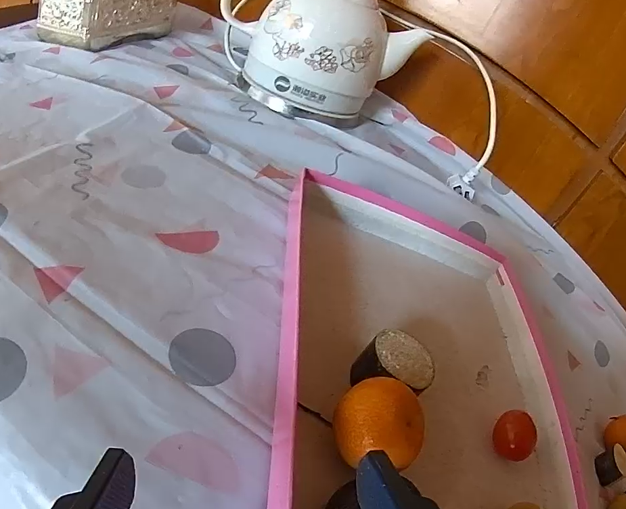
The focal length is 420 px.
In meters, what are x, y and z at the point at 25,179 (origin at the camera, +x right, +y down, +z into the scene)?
(-0.175, -0.058, 0.215)

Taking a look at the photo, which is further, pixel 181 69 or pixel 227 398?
pixel 181 69

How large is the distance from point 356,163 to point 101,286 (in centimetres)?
24.6

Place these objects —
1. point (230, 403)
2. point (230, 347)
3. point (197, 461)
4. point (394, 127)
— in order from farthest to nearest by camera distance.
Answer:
point (394, 127) > point (230, 347) > point (230, 403) > point (197, 461)

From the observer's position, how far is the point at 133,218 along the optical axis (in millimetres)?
225

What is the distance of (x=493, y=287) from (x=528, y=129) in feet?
0.93

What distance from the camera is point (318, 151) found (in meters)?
0.36

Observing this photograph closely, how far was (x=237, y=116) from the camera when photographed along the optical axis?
0.37m

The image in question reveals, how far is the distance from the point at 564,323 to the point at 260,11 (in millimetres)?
560

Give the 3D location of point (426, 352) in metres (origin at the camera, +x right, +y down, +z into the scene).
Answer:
(0.057, 0.046, 0.197)

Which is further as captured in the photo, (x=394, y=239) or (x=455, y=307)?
(x=394, y=239)

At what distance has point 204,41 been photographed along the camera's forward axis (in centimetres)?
53.2

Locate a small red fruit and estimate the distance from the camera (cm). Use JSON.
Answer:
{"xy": [515, 434], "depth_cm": 19.5}

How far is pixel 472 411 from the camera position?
0.722ft

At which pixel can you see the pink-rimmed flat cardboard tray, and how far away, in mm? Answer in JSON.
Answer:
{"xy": [281, 415], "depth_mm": 150}

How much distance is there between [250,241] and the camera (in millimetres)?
249

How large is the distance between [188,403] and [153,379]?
0.02 meters

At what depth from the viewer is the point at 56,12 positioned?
391 mm

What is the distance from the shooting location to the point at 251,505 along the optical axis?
0.442 feet
